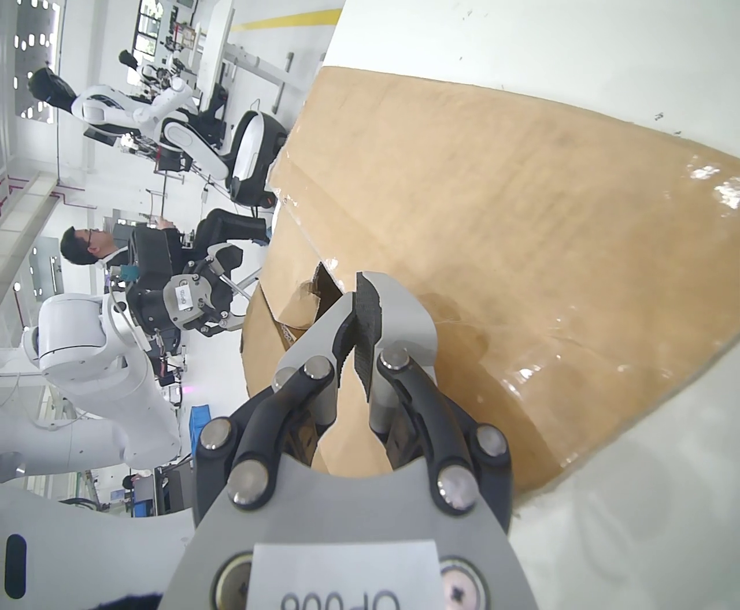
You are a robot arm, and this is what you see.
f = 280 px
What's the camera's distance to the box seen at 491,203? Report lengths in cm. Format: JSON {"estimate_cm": 10.6}
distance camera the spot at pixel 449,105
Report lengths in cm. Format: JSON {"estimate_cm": 12.6}
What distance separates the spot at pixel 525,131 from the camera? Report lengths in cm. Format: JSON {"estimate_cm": 9.7}
